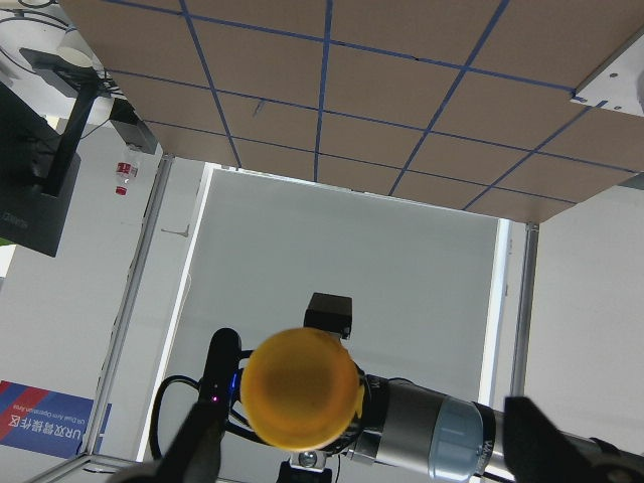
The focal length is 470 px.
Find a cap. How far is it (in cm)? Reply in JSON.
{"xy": [300, 381], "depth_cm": 15.8}
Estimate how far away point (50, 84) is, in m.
1.245
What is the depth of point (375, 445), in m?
0.431
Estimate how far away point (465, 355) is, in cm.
236.9
